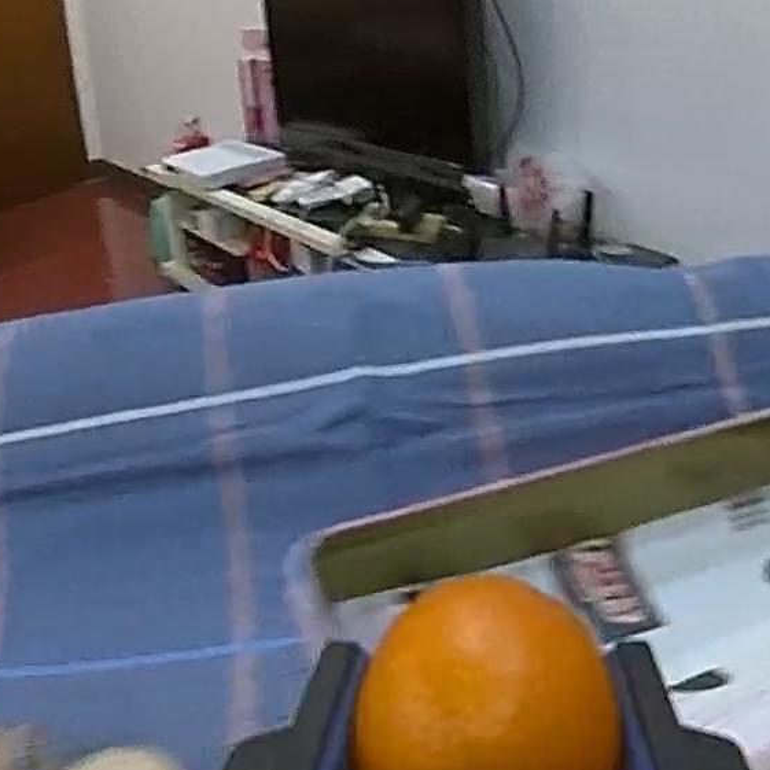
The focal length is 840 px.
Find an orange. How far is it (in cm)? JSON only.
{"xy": [489, 733], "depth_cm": 9.4}
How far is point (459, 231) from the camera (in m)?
1.421
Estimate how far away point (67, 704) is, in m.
0.221
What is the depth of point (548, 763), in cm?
9.4
